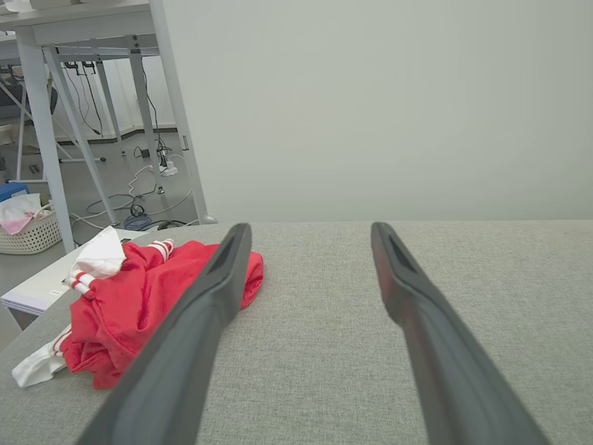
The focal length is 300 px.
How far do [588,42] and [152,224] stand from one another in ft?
4.764

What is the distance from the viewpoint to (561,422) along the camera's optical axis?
20.4 centimetres

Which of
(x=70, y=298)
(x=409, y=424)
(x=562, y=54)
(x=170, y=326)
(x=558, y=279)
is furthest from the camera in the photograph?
(x=562, y=54)

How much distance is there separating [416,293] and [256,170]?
0.668 m

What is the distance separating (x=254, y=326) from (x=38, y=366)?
0.626 feet

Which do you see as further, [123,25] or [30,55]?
[30,55]

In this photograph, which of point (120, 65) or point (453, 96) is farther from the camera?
point (120, 65)

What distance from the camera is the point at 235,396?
0.241 meters

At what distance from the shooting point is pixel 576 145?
60.3cm

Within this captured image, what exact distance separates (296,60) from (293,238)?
37.4 centimetres

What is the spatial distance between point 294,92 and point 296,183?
205mm

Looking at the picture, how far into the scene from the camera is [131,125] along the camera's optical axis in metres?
2.812

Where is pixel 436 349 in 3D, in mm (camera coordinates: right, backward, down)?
(29, -63, 27)

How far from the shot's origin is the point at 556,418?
0.207 metres

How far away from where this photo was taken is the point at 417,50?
0.552 meters

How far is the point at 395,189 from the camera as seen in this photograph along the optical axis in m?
0.698

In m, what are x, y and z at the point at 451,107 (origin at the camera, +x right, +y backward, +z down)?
(0.313, -0.595, -0.234)

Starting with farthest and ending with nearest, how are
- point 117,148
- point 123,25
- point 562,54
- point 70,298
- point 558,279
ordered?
point 117,148, point 123,25, point 562,54, point 70,298, point 558,279

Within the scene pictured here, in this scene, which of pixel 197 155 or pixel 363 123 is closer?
pixel 363 123

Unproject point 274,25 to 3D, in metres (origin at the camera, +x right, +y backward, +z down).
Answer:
(-0.042, -0.559, -0.379)

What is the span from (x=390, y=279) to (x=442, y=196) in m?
0.691

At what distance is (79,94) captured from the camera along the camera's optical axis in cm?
223.7

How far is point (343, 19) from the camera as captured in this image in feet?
1.775
